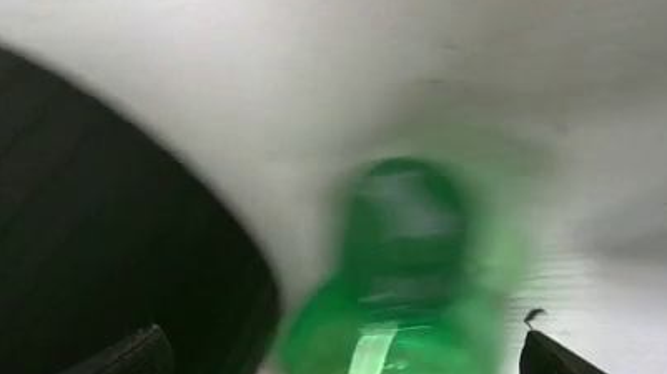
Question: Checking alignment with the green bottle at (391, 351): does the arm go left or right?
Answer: right

